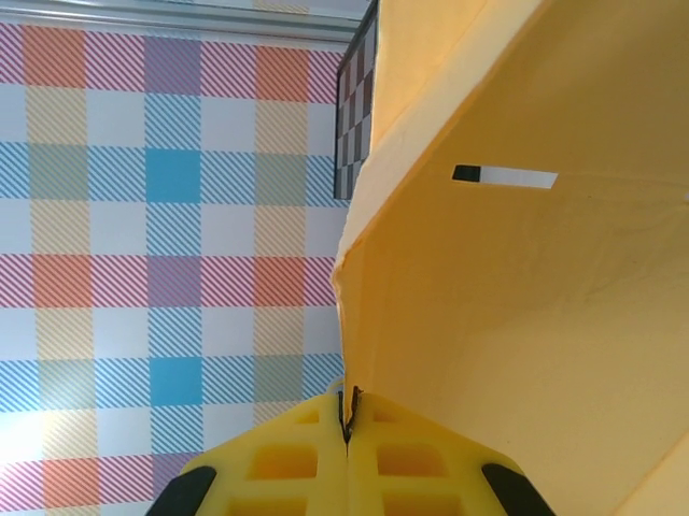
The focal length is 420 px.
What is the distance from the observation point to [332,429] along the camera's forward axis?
0.07 metres

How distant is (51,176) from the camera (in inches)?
25.99

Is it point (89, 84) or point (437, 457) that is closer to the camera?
point (437, 457)

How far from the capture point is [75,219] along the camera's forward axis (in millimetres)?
673

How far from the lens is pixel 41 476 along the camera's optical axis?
2.324 ft

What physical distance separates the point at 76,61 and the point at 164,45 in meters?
0.13

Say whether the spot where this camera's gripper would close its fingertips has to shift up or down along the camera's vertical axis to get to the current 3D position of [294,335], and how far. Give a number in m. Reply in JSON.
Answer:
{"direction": "down", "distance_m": 0.100}

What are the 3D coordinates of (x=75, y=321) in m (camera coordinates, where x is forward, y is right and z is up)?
(0.690, -0.433, -0.103)

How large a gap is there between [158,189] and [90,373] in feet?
1.08

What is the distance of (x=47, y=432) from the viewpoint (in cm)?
70.2

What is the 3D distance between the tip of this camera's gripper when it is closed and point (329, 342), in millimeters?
677

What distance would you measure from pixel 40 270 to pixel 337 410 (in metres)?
0.76

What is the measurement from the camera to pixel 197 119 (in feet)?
2.25

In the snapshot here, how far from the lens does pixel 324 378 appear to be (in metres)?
0.77

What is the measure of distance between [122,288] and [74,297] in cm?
7.5

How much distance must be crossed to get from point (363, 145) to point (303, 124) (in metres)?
0.33

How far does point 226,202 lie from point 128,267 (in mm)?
192

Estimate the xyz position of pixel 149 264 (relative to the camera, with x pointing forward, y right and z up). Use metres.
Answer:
(0.698, -0.316, -0.009)

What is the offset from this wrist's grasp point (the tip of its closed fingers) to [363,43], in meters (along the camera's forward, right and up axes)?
(0.324, 0.022, 0.249)

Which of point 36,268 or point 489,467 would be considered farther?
point 36,268

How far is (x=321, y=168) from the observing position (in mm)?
726

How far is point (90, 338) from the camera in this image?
0.70m

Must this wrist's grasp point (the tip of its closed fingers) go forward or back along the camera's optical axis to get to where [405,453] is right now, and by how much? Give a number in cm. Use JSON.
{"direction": "back", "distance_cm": 2.2}

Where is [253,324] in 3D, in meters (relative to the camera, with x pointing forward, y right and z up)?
(0.735, -0.149, -0.112)
